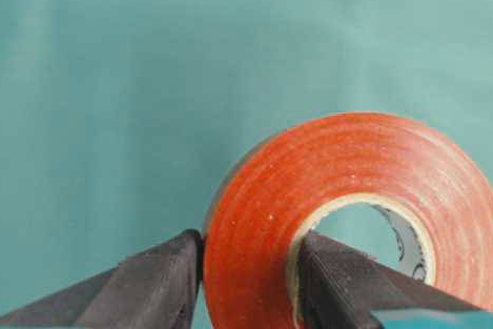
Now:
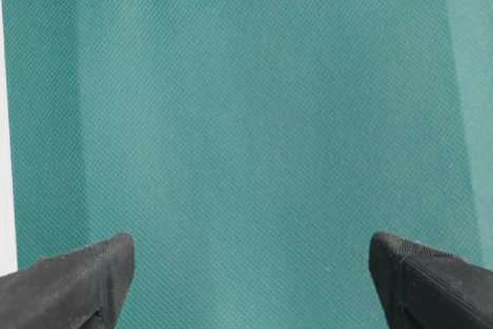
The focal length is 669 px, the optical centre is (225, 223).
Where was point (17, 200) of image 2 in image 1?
out of view
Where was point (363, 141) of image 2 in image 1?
hidden
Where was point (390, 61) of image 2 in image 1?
hidden
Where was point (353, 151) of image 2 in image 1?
hidden
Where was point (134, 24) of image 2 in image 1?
[37, 76]
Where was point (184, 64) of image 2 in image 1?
[80, 133]
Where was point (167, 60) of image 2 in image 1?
[64, 124]
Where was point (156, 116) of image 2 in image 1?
[40, 179]
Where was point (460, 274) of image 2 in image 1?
on the gripper
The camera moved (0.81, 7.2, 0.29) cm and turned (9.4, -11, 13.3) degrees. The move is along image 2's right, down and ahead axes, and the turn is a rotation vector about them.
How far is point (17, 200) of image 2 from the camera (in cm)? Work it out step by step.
Match in image 1: out of view, so can't triangulate
Depth by eye ~ 23.8 cm
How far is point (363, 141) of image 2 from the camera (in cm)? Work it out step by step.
Match in image 1: hidden, so can't triangulate
Depth by eye ~ 23.3 cm
